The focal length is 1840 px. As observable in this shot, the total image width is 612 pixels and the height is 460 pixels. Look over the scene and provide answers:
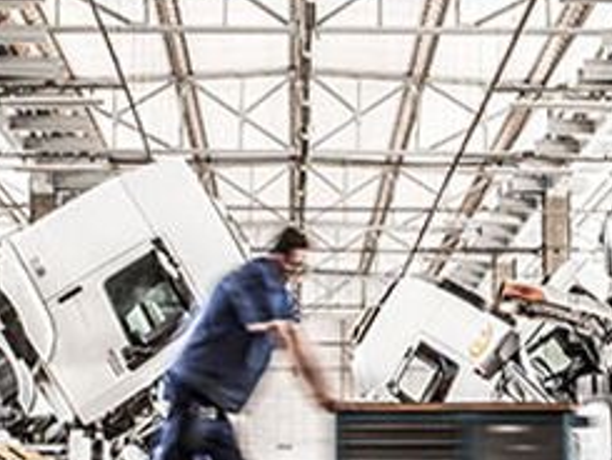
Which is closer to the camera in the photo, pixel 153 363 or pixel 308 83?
pixel 153 363

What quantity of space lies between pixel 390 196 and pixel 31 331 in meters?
16.6

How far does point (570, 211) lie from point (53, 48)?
9902 millimetres

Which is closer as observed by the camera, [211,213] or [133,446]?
[211,213]

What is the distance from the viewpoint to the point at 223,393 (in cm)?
809

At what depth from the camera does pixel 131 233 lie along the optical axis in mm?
12566

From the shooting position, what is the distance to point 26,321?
1293 centimetres

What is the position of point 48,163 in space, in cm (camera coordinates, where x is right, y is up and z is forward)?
(-331, 85, 2365)

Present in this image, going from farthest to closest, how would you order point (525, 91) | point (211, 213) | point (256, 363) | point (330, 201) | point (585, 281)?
point (330, 201)
point (525, 91)
point (585, 281)
point (211, 213)
point (256, 363)

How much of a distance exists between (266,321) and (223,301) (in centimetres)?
23

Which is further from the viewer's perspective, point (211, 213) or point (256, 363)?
point (211, 213)

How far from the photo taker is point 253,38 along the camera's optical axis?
2176cm

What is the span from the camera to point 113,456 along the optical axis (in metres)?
16.5

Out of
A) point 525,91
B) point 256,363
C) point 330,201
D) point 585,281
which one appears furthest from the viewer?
point 330,201

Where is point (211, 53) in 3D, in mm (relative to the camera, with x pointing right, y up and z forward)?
(-1170, 2169, 22611)

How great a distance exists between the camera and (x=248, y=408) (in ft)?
27.9

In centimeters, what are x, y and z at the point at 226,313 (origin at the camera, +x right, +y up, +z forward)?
(-35, -37, 815)

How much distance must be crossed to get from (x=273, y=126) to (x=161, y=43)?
3939 millimetres

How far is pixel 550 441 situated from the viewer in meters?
8.84

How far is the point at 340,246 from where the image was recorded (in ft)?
109

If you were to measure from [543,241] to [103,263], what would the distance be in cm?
1443

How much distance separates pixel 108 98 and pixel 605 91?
6.78 metres

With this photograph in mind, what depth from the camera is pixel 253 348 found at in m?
8.13
